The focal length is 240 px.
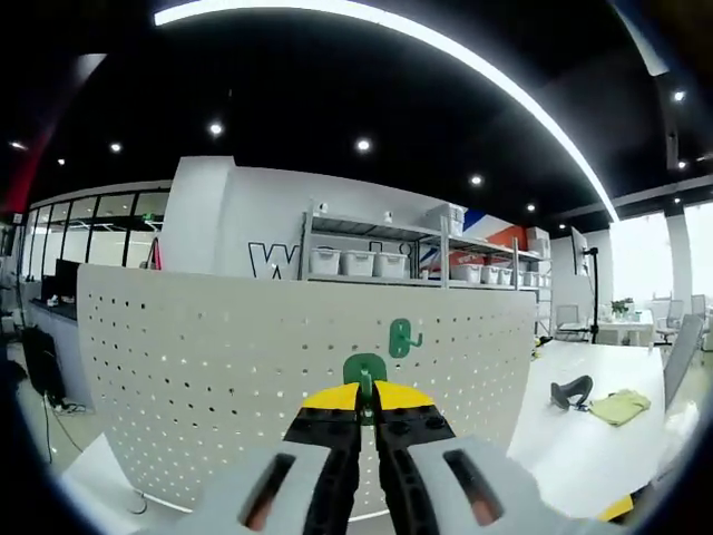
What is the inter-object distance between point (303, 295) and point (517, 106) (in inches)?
110.23

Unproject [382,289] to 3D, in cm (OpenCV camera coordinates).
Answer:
(2.2, 1.7, 24.7)

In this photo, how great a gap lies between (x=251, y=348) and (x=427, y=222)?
3171mm

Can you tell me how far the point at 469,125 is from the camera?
2.065 metres

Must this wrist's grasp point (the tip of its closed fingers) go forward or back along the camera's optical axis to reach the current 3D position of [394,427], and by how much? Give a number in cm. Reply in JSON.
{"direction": "back", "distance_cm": 6.0}

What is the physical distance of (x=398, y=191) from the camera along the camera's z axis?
3118 millimetres

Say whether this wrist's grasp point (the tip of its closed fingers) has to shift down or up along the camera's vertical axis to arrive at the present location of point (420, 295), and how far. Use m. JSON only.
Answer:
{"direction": "up", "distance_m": 0.025}

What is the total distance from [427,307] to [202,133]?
3151 mm

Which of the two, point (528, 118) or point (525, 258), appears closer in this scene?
point (528, 118)

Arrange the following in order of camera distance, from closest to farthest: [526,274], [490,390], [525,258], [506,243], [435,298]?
1. [435,298]
2. [490,390]
3. [526,274]
4. [525,258]
5. [506,243]

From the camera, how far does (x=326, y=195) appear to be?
276.2cm

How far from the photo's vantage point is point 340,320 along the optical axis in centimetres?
23.0

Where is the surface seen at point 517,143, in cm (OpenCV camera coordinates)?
(195.4, -163.4, 214.4)

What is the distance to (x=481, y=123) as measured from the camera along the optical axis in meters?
1.986

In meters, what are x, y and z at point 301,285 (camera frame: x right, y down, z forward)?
(-0.058, 0.012, 0.220)

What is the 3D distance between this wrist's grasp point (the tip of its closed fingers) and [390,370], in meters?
0.137

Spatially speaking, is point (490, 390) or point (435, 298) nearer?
point (435, 298)

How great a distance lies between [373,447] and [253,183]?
289.0 cm

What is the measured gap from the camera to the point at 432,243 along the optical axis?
312.4 centimetres

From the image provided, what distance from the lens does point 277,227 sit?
252.4 cm

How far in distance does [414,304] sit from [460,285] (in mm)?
2698

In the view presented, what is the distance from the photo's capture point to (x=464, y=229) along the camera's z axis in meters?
3.538

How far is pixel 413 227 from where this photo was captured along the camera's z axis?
2.507 m

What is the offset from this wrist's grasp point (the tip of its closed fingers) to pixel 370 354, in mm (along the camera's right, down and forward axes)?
(7, -4, 4)

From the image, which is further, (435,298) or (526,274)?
(526,274)

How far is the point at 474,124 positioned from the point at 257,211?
8.762 feet

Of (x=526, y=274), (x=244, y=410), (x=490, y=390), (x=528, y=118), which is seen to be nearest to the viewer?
(x=244, y=410)
